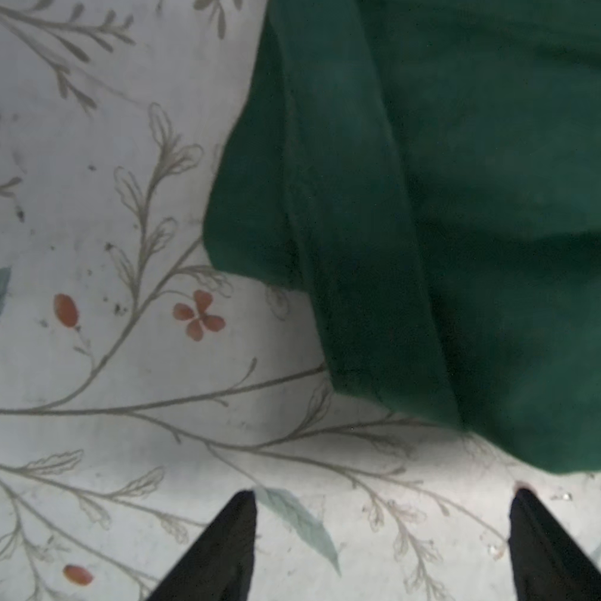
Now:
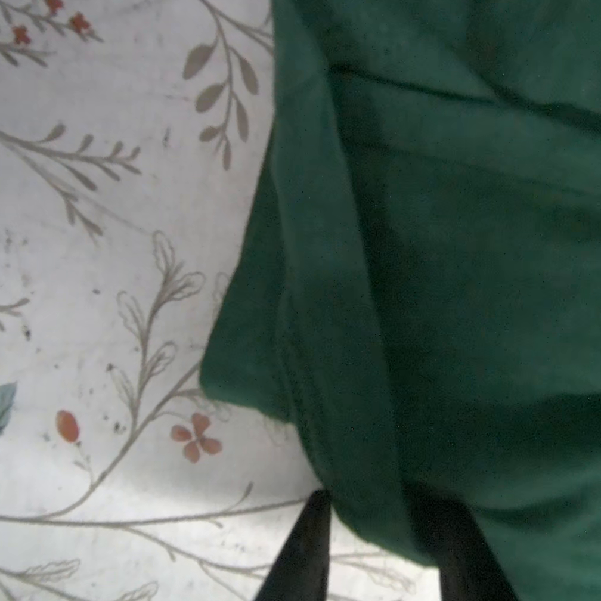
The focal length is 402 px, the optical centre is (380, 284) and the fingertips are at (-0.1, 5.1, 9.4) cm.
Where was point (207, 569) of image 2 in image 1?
[214, 450]
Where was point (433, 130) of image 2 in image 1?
out of view
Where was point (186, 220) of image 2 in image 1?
[183, 91]
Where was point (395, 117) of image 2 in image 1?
out of view
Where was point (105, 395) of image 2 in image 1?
[104, 275]
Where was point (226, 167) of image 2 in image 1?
[221, 36]
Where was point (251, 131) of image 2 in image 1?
out of view
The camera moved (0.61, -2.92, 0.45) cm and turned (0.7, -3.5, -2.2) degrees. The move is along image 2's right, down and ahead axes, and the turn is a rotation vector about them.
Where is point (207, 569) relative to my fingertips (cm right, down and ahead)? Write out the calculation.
In image 1: (214, 450)
Lens distortion: small
Without the rotation = (214, 450) rotated by (-0.7, 3.5, 2.2) degrees = (235, 446)
Shift in y = 446 − 569 = -123 px
Pixels from centre = 446 − 284 = 162 px
Depth = (focal length × move down − pixels from centre × move ahead) / shift = (402 × (-2.92) − 162 × 0.45) / (-123) = (-1173.84 − 72.9) / (-123) = -1246.74 / (-123) = 10.1 cm
Right of the camera ≈ -4.4 cm
Down from the camera ≈ 6.7 cm
From the fingertips = (right, down, depth) − fingertips = (-4.4, 6.7, 10.1) − (-0.1, 5.1, 9.4) = (-4.3, 1.6, 0.7) cm
Would closing now pinch that exact spot? maybe
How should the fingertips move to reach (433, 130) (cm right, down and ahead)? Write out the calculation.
In image 1: out of view, so can't triangulate
Depth by eye ≈ 8.2 cm
Right of the camera ≈ 1.1 cm
Down from the camera ≈ -2.9 cm
From the fingertips = (right, down, depth) − fingertips = (1.1, -2.9, 8.2) − (-0.1, 5.1, 9.4) = (1.2, -8.0, -1.2) cm
Would closing now pinch that exact spot? no
